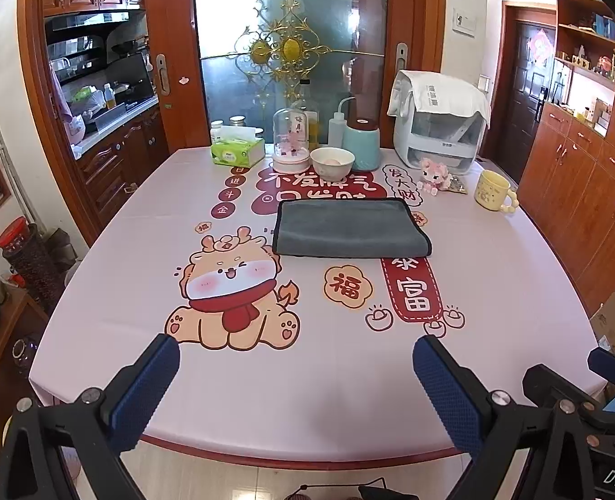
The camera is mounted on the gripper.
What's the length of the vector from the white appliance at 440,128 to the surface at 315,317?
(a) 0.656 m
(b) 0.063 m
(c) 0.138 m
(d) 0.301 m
(a) 0.656 m
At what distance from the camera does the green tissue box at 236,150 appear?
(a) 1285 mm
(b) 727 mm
(b) 727 mm
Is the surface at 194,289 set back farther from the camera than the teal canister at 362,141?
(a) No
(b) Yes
(a) No
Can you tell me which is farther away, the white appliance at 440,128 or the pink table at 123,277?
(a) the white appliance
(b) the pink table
(a) the white appliance
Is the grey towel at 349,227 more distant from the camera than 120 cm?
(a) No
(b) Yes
(a) No
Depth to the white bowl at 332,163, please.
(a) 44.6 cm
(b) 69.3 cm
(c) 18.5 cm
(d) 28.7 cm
(b) 69.3 cm
